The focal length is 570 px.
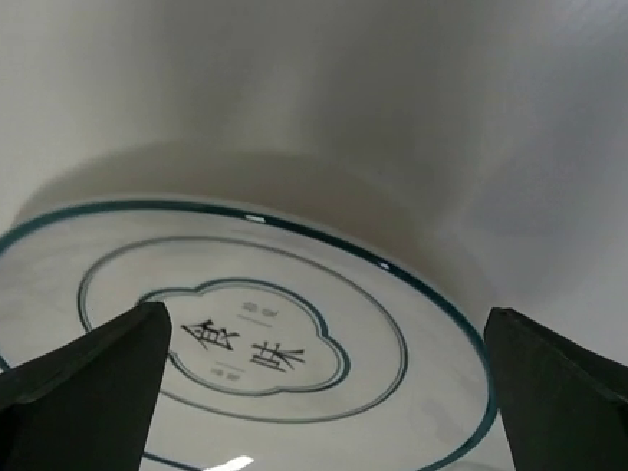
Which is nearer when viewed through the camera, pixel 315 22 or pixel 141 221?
pixel 315 22

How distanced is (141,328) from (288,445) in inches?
7.52

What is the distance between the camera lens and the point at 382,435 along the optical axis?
27.4cm

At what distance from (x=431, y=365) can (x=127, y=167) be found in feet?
0.446

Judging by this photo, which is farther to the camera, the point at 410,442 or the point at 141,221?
the point at 410,442

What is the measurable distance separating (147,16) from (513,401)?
12.3 cm

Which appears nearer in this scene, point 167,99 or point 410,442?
point 167,99

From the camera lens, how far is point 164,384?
265 mm

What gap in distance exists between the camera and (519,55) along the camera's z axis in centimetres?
12.9

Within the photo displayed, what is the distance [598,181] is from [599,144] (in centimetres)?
1.3

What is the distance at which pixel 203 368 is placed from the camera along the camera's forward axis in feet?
0.818

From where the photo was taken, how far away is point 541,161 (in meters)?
0.150

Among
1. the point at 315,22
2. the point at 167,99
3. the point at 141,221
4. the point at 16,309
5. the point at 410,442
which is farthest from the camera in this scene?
the point at 410,442

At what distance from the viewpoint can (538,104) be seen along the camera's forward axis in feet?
0.451

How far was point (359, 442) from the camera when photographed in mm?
283

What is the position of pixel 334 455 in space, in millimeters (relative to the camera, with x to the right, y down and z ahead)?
(11, 116, 296)

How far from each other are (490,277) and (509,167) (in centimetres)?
4.7

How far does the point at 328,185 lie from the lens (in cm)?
16.7

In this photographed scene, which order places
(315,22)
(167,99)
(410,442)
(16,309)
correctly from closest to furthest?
(315,22) → (167,99) → (16,309) → (410,442)

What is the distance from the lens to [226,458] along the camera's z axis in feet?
1.014

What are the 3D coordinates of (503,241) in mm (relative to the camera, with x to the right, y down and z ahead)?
(59, 2, 173)

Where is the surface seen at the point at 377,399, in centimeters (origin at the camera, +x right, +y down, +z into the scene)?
(2.8, 7.3, 25.1)

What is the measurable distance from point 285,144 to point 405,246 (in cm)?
5.2
